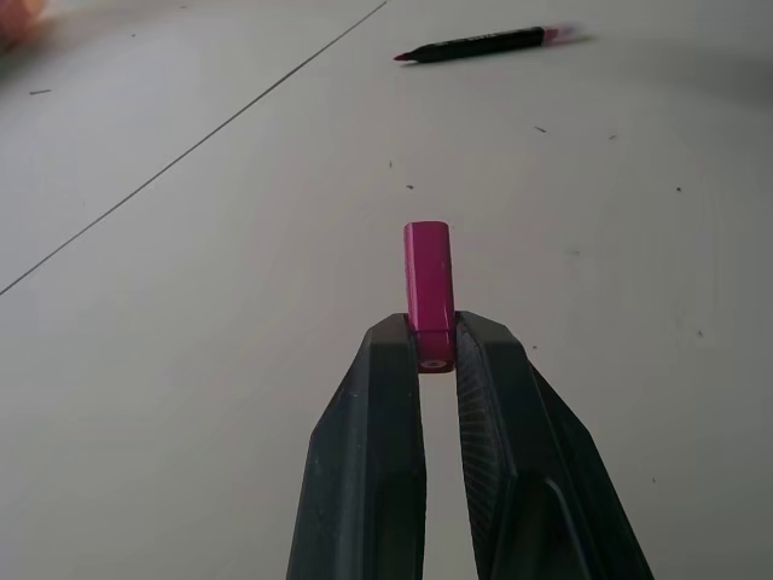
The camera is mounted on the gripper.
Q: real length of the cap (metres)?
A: around 0.032 m
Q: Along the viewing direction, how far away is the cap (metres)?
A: around 0.098 m
